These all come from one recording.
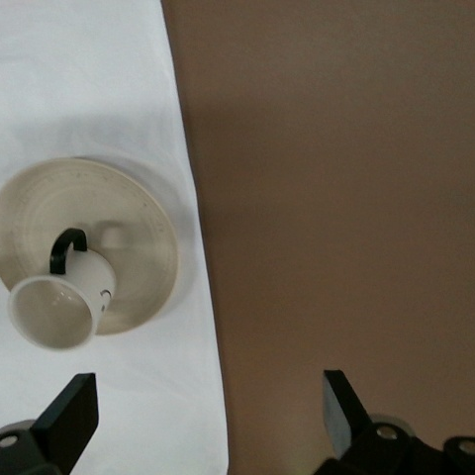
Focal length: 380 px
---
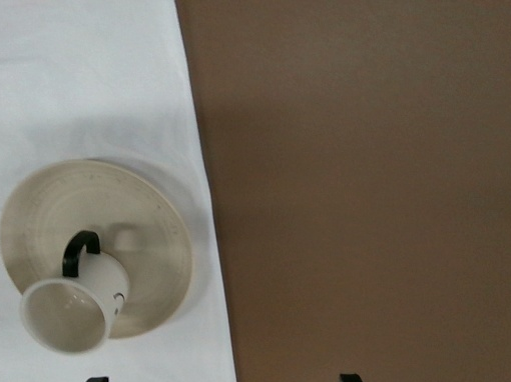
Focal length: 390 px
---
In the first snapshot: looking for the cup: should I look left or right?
left

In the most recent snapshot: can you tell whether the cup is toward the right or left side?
left

